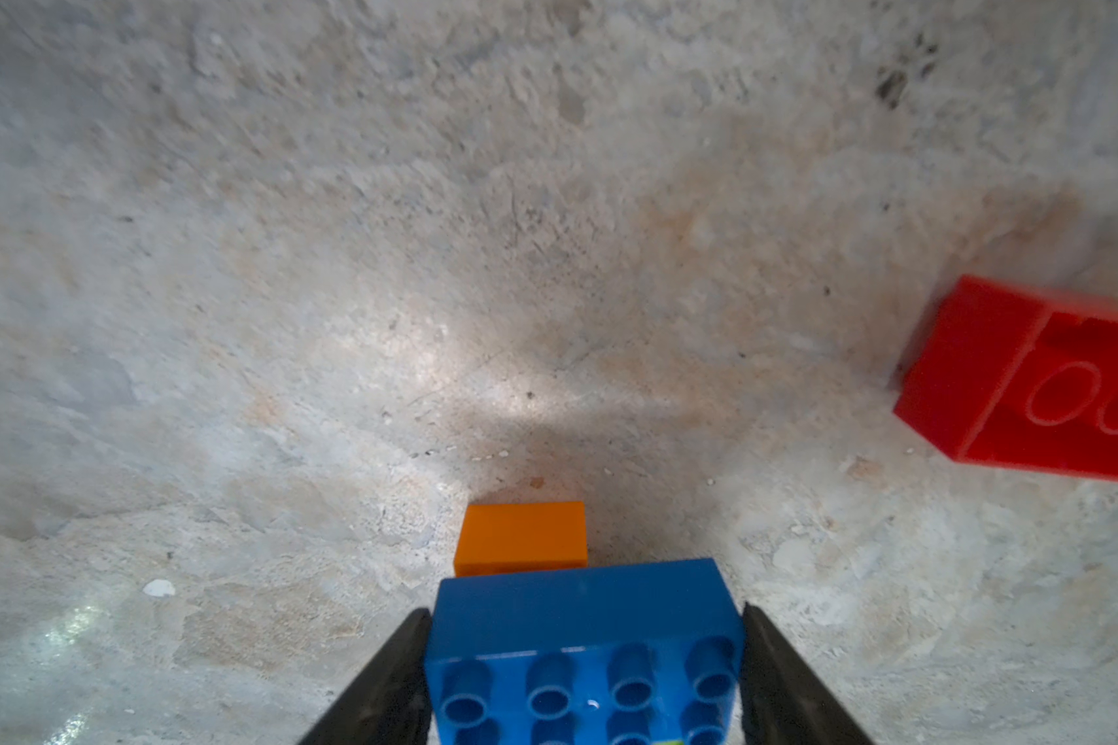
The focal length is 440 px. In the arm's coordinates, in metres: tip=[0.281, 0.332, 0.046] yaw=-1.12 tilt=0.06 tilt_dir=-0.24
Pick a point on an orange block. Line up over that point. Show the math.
Orange block: at (521, 537)
Where the gripper would land: (580, 626)
Offset right in the image ≈ -0.014 m
Offset up in the image ≈ 0.007 m
Image right, in the arm's axes = (cos(yaw), sin(yaw)) = (cos(-1.12), sin(-1.12)) = (0.436, -0.900)
Image up, in the arm's axes = (-sin(yaw), cos(yaw)) = (0.900, 0.436)
Move = offset right · image right + offset up · image up = -0.014 · (0.436, -0.900) + 0.007 · (0.900, 0.436) = (0.000, 0.016) m
New position = tip + move = (0.281, 0.332) + (0.000, 0.016) = (0.281, 0.348) m
Distance to move = √(0.000² + 0.016²) = 0.016 m
Lined up to begin with (within 0.02 m)? 0.016 < 0.02, so yes
